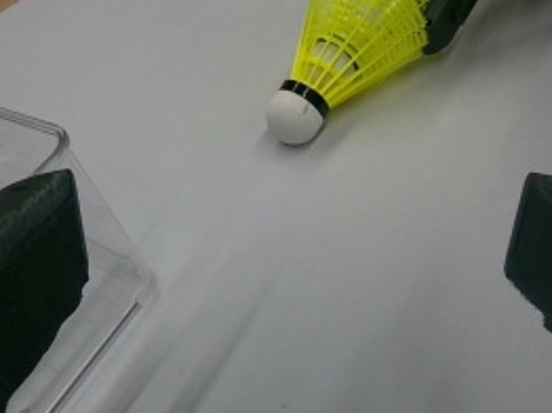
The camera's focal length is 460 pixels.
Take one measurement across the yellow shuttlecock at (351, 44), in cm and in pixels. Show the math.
True span ≈ 5.4 cm
Opposite edges: (304, 27), (403, 64)
Span in the image = √((403 − 304)² + (64 − 27)²) = 106 px
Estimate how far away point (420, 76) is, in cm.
24.0
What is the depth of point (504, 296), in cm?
15.4
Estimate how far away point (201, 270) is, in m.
0.185
